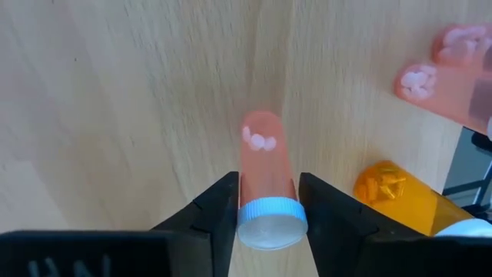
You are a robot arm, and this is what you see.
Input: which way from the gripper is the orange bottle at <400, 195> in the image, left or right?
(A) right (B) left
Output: A
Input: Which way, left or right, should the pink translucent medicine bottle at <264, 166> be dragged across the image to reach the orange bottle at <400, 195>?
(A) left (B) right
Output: B
